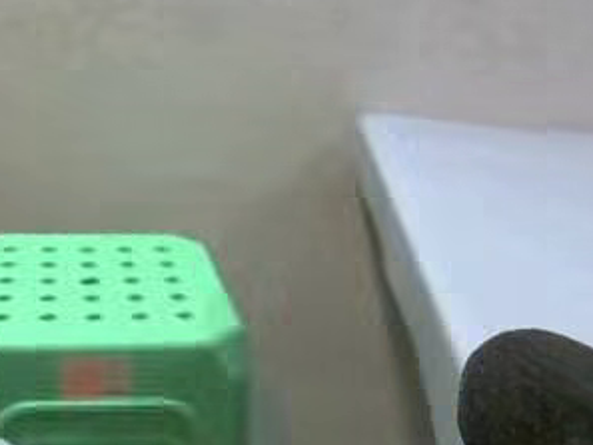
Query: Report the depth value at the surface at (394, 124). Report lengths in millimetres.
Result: It's roughly 896 mm from the lens.
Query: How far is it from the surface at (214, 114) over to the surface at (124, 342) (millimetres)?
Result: 344 mm or so.
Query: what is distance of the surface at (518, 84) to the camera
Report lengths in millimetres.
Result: Roughly 948 mm.
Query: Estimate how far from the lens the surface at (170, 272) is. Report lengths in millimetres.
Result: Somewhere near 797 mm.
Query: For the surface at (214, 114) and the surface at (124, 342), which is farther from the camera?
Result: The surface at (214, 114) is the more distant one.
